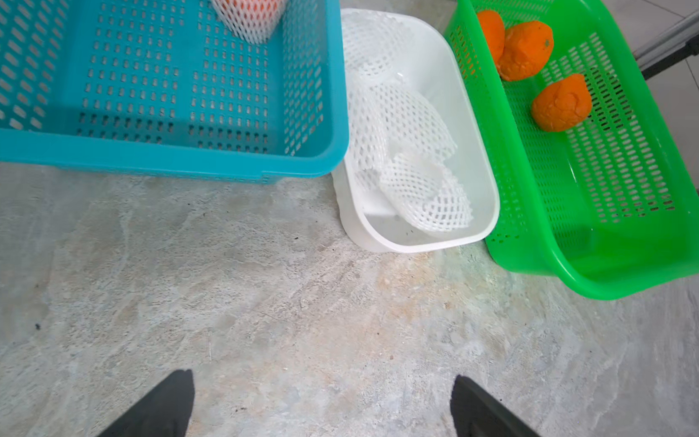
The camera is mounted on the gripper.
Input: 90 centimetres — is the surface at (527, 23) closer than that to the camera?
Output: Yes
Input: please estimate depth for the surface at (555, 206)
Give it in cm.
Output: Approx. 41.8 centimetres
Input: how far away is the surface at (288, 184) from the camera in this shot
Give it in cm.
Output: Approx. 28.1 centimetres
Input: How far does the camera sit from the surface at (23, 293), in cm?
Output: Approx. 18.3 centimetres
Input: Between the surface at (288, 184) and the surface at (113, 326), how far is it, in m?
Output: Approx. 0.181 metres
